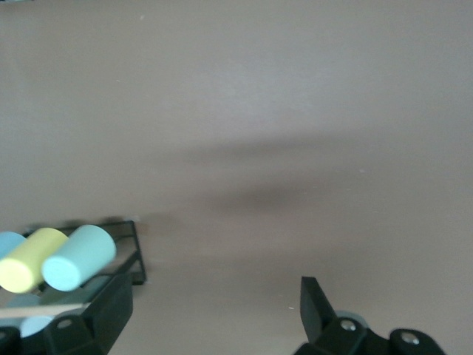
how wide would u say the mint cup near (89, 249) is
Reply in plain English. My estimate is 64 mm.
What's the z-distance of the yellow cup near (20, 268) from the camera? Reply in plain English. About 401 mm.
